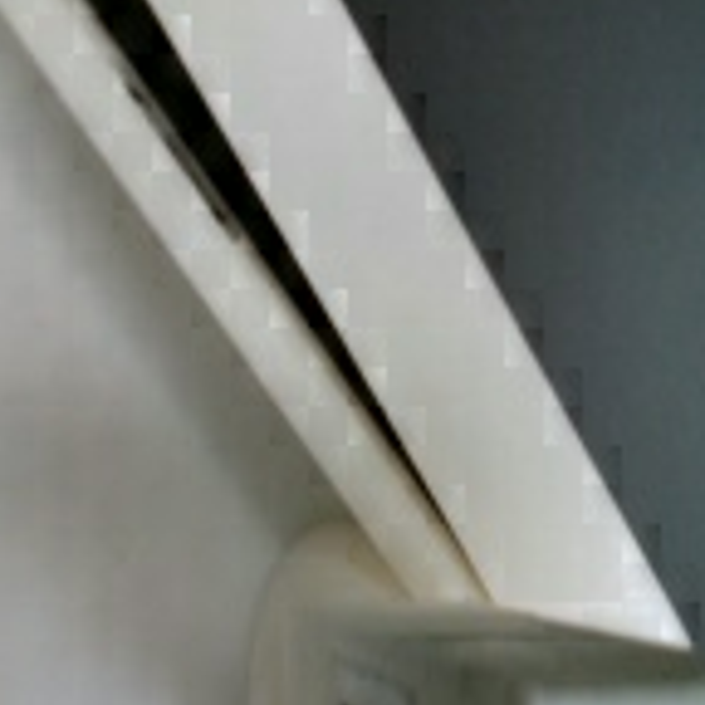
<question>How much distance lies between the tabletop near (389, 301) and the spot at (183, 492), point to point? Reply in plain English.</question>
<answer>Around 49 mm, point to point.</answer>
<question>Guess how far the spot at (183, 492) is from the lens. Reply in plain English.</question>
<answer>It's 144 mm away.</answer>
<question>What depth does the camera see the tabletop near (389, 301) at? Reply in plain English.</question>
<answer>Depth: 119 mm.</answer>
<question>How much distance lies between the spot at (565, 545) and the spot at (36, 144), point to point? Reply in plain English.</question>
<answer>About 99 mm apart.</answer>
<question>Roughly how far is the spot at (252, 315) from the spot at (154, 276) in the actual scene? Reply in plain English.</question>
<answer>It comes to 32 mm.</answer>
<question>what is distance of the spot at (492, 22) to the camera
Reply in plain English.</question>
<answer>Looks like 146 mm.</answer>
